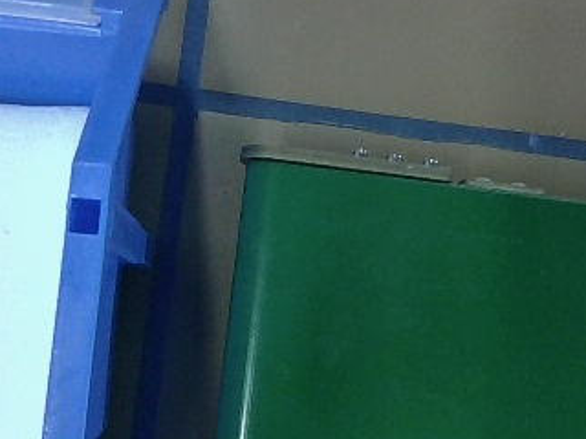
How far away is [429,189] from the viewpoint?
0.324 meters

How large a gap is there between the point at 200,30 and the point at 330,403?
18.6 cm

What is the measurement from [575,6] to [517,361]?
0.621ft

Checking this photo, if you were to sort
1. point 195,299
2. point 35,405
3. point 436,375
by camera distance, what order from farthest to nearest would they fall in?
point 195,299, point 35,405, point 436,375

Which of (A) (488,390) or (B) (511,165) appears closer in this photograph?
(A) (488,390)

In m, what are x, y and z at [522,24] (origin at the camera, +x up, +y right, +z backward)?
(0.094, 0.111, -0.406)

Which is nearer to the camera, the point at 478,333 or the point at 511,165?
the point at 478,333

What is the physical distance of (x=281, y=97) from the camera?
15.58 inches

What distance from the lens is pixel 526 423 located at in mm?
316

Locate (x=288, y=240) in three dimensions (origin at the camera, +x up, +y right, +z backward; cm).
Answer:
(-0.8, -0.2, -31.9)

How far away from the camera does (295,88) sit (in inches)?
15.61

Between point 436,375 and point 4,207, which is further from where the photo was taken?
point 4,207

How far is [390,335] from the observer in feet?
1.039

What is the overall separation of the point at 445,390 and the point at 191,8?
210 millimetres

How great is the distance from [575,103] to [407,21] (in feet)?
0.296

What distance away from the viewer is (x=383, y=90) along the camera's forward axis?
399mm

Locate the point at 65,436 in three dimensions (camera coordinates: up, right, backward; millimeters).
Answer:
(-62, -64, -242)

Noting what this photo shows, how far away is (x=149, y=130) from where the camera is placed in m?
0.390

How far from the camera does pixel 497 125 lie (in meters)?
0.400

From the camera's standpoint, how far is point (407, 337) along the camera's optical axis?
317 mm

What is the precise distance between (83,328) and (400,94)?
0.210 meters

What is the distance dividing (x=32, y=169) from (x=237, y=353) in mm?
117

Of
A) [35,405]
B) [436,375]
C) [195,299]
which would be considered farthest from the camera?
[195,299]
